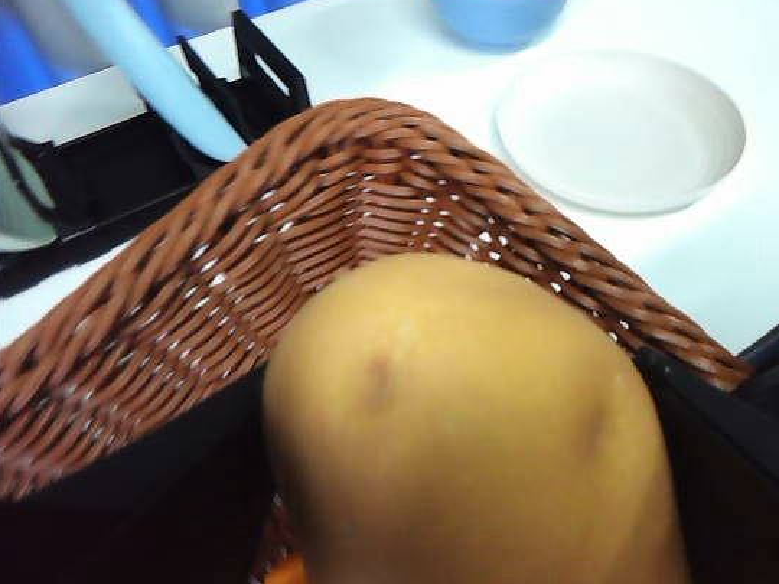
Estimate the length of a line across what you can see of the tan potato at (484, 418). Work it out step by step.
Real span ≈ 6.2 cm
Edges: (266, 418), (658, 418)
Span in the image = 658 - 266 = 392 px
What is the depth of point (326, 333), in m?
0.095
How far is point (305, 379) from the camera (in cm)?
9.3
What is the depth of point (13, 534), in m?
0.060
